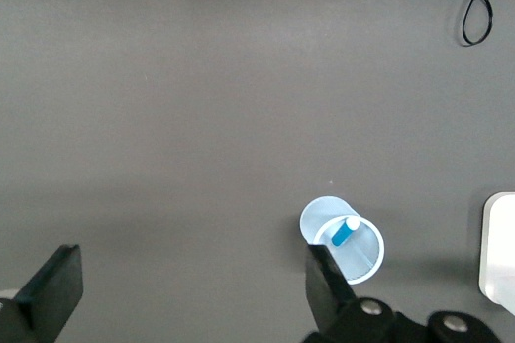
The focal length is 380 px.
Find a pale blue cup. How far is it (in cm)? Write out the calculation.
Location: (366, 258)
Edge pixels: (309, 203), (377, 270)
Size in the image = √((377 − 309)² + (270 − 203)²) = 95 px
Actual size ≈ 12.6 cm
Distance = focal length × actual size / size in the image = 380 × 12.6 / 95 = 50.4 cm
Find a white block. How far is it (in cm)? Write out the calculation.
Location: (507, 255)
Edge pixels: (502, 192), (502, 306)
Size in the image = 306 − 192 = 114 px
Actual size ≈ 16.3 cm
Distance = focal length × actual size / size in the image = 380 × 16.3 / 114 = 54.3 cm
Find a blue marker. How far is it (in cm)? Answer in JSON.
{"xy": [343, 232], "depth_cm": 48.2}
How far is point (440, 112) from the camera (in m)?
0.544
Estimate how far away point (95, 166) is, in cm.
56.6
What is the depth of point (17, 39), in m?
0.545
